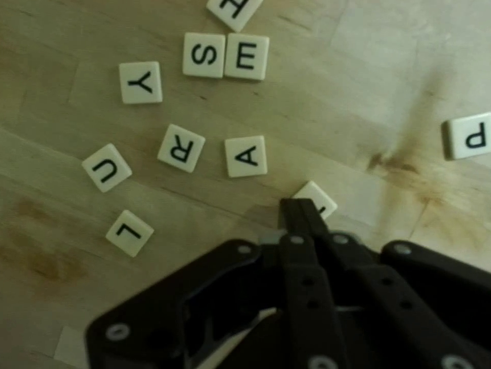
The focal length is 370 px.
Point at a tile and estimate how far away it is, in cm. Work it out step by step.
Position in the image: (107, 167)
Endpoints: (95, 152), (118, 183)
Size in pixels = √((118 - 95)² + (183 - 152)²) = 39 px
True size ≈ 1.9 cm
Depth = focal length · true size / size in pixels = 370 · 1.9 / 39 = 18.0 cm
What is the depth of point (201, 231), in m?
0.193
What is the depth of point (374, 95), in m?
0.173
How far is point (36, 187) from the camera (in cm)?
19.4
